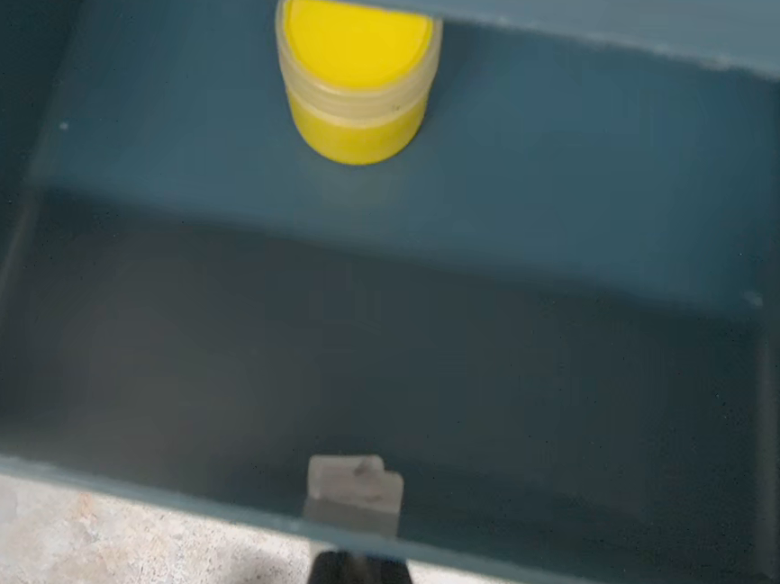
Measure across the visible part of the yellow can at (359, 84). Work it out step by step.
True size ~ 3.1 cm
Edges: (282, 72), (427, 96)
Apparent size = sqrt((427 - 282)**2 + (96 - 72)**2) = 147 px
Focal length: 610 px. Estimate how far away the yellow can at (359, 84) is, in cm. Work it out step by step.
Distance from the camera = focal length * true size / apparent size = 610 * 3.1 / 147 = 12.9 cm
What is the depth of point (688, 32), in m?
0.08
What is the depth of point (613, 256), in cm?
14.8
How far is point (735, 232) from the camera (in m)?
0.15
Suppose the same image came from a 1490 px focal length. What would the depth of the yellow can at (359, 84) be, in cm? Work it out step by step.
Distance from the camera = focal length * true size / apparent size = 1490 * 3.1 / 147 = 31.4 cm
